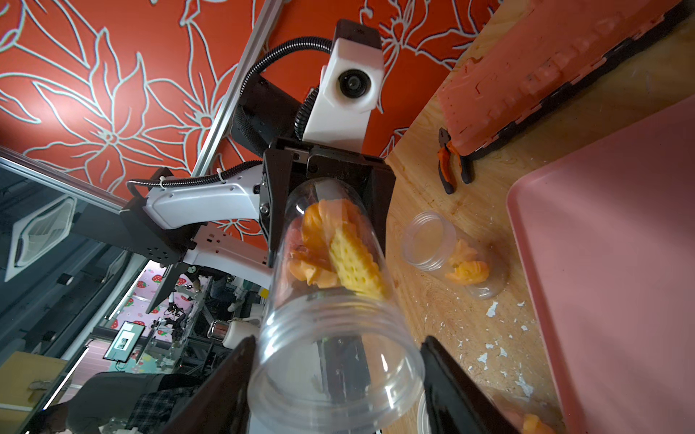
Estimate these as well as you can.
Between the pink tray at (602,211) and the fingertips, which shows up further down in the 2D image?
the fingertips
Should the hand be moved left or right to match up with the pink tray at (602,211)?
right
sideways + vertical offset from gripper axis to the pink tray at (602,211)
right: 10.7in and down: 1.0in
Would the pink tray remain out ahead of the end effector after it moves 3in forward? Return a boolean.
true
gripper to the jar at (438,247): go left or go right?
right
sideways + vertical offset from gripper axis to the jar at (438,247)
right: 4.0in and down: 2.4in
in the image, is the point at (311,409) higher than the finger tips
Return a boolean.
false
